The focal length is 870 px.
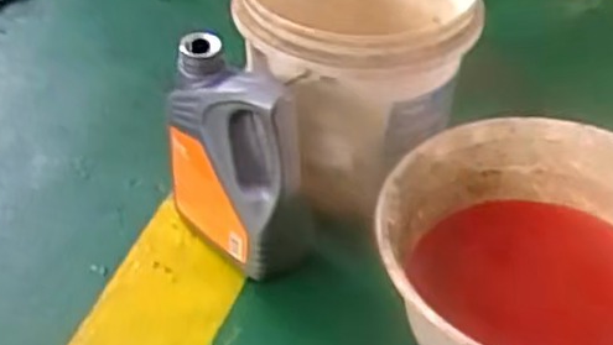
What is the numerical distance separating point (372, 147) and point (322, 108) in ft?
0.25

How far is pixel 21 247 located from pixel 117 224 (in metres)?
0.11

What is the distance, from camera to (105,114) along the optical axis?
1193mm

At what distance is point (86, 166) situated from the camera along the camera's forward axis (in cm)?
107.6

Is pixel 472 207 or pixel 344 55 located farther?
pixel 472 207

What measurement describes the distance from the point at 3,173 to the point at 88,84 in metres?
0.23

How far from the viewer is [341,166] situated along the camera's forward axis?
963 mm

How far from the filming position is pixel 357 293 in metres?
0.89

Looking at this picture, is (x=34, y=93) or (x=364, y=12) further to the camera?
(x=34, y=93)

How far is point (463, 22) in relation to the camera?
0.87 metres

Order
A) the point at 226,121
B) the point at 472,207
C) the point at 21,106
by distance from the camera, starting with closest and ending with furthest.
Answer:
1. the point at 226,121
2. the point at 472,207
3. the point at 21,106

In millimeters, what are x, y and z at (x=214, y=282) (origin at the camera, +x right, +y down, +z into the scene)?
(-98, 118, 934)

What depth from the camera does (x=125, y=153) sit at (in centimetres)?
110.5

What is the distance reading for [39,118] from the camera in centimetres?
116.1

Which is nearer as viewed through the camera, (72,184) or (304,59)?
(304,59)

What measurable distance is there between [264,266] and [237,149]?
131mm

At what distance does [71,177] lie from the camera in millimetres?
1069

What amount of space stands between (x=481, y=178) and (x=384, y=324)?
0.21 meters

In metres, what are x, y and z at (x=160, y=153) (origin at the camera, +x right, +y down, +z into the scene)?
(-0.186, -0.024, 1.105)

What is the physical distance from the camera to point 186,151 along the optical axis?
910 mm

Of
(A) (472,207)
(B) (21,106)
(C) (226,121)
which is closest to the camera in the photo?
(C) (226,121)

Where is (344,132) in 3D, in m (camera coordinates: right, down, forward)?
(0.041, -0.042, 0.923)

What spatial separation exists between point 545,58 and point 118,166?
862 mm
